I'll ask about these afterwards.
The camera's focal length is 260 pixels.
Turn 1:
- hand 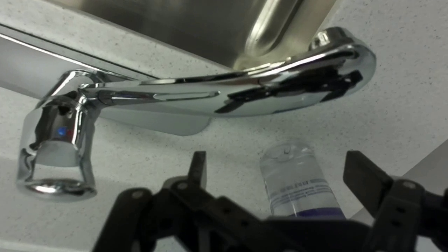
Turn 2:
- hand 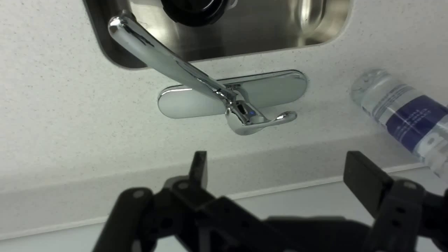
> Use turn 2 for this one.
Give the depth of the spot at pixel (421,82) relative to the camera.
approx. 19.2 in
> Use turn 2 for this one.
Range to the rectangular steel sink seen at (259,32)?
approx. 21.2 in
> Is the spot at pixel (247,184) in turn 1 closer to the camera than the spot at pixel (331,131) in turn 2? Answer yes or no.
yes
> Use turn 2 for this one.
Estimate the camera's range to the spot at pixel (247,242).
approx. 3.0 in
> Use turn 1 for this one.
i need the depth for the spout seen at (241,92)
approx. 5.1 in
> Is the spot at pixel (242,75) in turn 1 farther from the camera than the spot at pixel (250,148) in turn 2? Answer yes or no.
no
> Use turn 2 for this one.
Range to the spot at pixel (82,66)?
approx. 15.1 in
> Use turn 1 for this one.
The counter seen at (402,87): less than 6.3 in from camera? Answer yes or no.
no
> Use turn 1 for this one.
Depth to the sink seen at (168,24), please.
approx. 14.7 in
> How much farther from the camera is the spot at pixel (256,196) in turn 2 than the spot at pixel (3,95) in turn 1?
9.4 in
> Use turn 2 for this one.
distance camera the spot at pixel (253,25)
approx. 20.9 in
